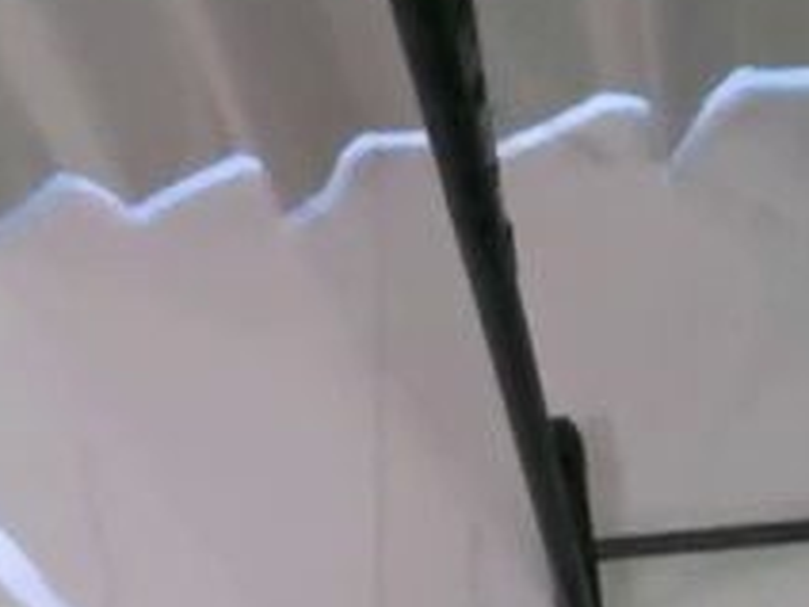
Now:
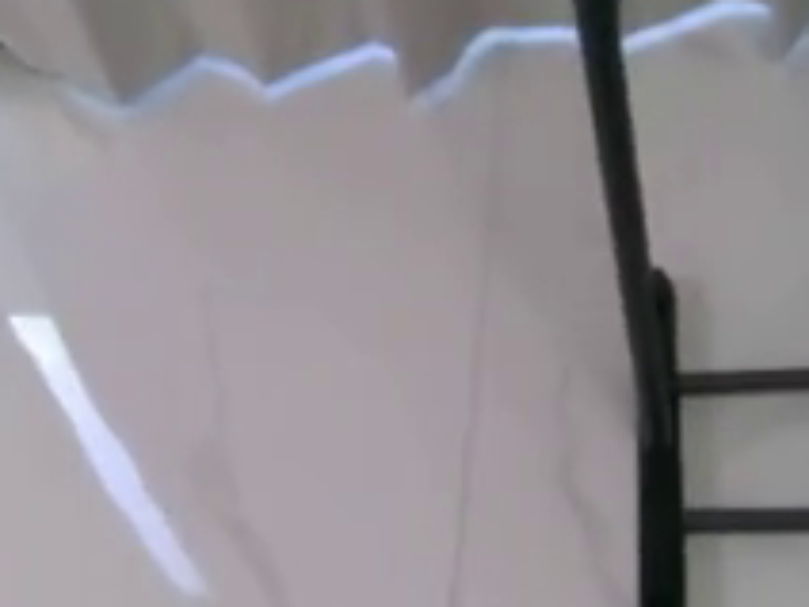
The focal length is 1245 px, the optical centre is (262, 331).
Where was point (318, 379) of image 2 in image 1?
[212, 554]
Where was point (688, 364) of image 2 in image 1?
[603, 527]
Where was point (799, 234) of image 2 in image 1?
[703, 362]
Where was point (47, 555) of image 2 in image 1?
out of view
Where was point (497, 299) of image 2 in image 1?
[396, 451]
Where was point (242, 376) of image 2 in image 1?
[129, 554]
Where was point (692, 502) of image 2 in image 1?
out of view
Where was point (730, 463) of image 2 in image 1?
out of view
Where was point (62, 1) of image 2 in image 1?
out of view
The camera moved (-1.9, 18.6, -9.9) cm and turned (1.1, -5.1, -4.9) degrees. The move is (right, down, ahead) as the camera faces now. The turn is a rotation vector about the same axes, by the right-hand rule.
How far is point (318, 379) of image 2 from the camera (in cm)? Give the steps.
Match in image 1: (212, 554)
Lens distortion: small
With the camera's turn undone = (212, 554) rotated by (-1.1, 5.1, 4.9) degrees = (303, 578)
Shift in y = 578 - 379 = 199 px
Pixels from centre = 578 - 331 = 247 px
Depth = (focal length × move down - pixels from centre × move ahead) / shift = (1245 × 18.6 - 247 × (-9.9)) / 199 = (23157 - (-2445.3)) / 199 = 25602.3 / 199 = 128.7 cm
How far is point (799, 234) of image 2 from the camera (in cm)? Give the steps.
Match in image 1: (703, 362)
Lens distortion: small
With the camera's turn undone = (703, 362) rotated by (-1.1, 5.1, 4.9) degrees = (827, 431)
Shift in y = 431 - 234 = 197 px
Pixels from centre = 431 - 331 = 100 px
Depth = (focal length × move down - pixels from centre × move ahead) / shift = (1245 × 18.6 - 100 × (-9.9)) / 197 = (23157 - (-990)) / 197 = 24147 / 197 = 122.6 cm
